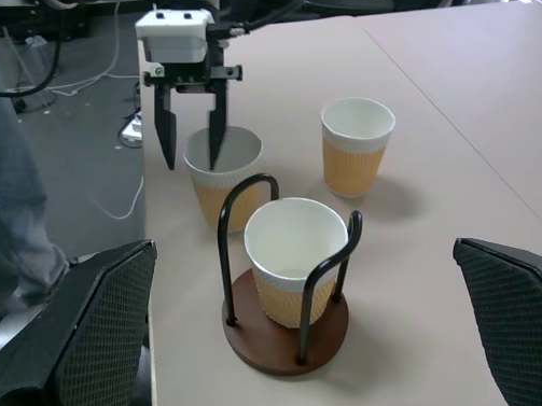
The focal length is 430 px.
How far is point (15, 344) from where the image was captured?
0.062 metres

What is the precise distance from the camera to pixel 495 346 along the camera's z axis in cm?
8.7

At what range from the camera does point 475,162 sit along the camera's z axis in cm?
50.4

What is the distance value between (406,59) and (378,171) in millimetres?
293

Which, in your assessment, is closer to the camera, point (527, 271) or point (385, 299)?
point (527, 271)

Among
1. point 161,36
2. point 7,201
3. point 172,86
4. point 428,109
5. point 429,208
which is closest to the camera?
point 161,36

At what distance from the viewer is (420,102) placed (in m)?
0.594

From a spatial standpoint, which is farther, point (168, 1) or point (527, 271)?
point (168, 1)

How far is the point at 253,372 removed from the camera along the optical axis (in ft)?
1.058

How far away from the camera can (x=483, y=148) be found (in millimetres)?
523

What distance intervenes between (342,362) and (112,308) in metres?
0.287

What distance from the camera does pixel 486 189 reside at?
0.471 m

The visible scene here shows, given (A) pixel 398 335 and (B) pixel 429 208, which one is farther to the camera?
(B) pixel 429 208

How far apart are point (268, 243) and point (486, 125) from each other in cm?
38.6

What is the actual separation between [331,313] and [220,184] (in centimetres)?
14.4

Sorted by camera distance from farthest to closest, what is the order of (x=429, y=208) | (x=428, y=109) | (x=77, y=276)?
(x=428, y=109)
(x=429, y=208)
(x=77, y=276)

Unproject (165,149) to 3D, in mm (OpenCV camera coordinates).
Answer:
(-99, -51, 400)

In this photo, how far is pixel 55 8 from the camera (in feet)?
1.198

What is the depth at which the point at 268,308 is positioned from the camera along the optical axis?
32.9cm

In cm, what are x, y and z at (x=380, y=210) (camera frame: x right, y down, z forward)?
(11.4, 0.8, 44.6)

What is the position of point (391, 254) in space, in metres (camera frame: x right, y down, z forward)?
(0.114, 0.049, 0.404)

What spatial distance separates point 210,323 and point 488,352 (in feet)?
0.938

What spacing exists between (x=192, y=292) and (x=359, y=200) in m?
0.201
